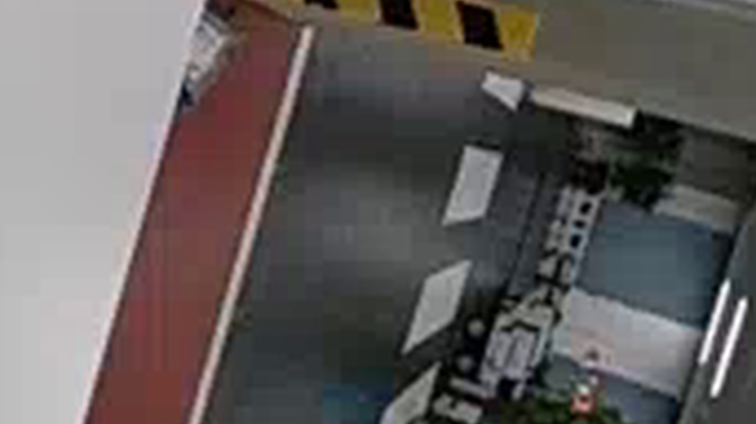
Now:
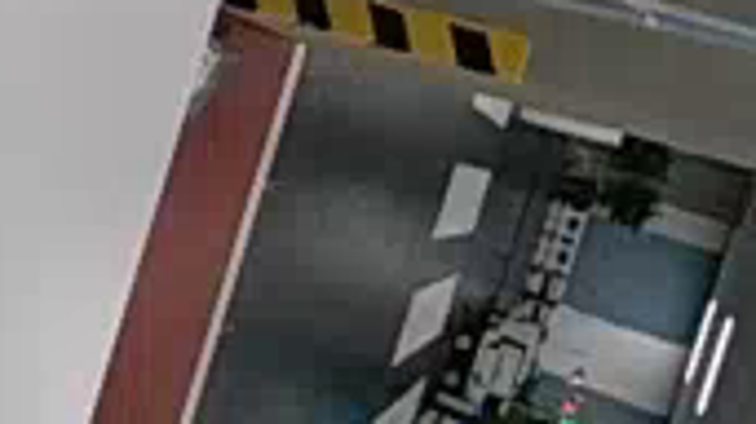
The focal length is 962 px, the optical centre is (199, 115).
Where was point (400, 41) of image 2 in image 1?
[407, 19]
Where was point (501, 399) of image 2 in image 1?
[515, 382]
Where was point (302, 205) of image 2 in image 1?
[311, 188]
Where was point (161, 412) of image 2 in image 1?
[173, 397]
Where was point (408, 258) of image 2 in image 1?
[419, 242]
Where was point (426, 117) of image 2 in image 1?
[435, 97]
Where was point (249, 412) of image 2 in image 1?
[262, 397]
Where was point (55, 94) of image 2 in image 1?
[50, 46]
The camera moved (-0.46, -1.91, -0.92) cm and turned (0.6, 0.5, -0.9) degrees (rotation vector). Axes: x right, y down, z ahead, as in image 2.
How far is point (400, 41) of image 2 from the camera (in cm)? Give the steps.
Same point in image 1: (407, 19)
Lens distortion: small
With the camera's turn undone = (407, 19) rotated by (-0.6, -0.5, 0.9) degrees = (399, 33)
Disparity in y = 33 - 41 = -8 px, too small to triangulate
Estimated depth ≈ 212.2 cm
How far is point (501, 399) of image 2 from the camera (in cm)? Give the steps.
Same point in image 1: (515, 382)
Lens distortion: small
With the camera's turn undone = (515, 382) rotated by (-0.6, -0.5, 0.9) degrees = (502, 397)
Disparity in y = 397 - 399 = -2 px, too small to triangulate
Estimated depth ≈ 907.9 cm
